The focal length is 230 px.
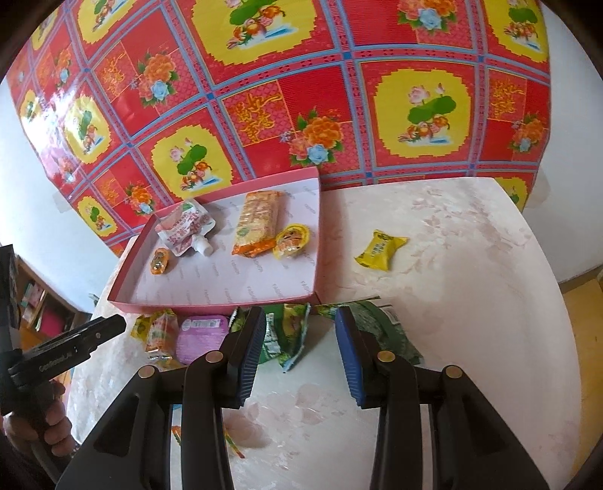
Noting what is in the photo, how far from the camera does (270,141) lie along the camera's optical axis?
23.7cm

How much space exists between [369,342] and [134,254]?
1.107 feet

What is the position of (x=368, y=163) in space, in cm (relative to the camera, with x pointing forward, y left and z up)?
(24.8, -7.7, 10.4)

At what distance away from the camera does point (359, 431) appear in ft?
0.37

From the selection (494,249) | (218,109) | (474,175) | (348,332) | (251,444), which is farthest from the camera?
(474,175)

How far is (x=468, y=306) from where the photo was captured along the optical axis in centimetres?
13.8

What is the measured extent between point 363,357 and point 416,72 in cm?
24.3

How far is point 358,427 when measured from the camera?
0.11 m

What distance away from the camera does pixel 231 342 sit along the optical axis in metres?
0.09

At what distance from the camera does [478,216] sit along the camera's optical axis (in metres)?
0.18

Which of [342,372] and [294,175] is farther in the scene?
[294,175]

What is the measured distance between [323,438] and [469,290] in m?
0.15

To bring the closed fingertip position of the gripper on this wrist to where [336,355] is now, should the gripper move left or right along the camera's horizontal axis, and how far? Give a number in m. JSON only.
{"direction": "right", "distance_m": 0.023}

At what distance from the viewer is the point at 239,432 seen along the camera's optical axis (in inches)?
4.99

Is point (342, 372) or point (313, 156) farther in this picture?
point (313, 156)

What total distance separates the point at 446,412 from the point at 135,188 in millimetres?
413

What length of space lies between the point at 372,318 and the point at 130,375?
25.3 cm

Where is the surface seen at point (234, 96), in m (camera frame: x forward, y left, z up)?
(0.194, 0.070, 0.163)

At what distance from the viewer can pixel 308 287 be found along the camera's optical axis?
0.19m

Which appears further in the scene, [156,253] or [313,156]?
[156,253]

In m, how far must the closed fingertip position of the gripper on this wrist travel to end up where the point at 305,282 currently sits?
0.07

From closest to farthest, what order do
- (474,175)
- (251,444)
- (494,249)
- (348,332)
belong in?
1. (348,332)
2. (251,444)
3. (494,249)
4. (474,175)

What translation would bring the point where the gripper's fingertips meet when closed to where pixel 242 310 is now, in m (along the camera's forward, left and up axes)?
(0.022, 0.042, -0.003)

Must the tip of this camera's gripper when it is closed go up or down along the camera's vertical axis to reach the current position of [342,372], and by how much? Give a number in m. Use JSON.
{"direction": "down", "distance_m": 0.045}

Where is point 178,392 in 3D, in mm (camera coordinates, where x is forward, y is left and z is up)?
(61, 43, -48)

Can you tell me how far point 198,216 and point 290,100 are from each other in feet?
0.57

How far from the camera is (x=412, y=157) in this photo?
0.761ft
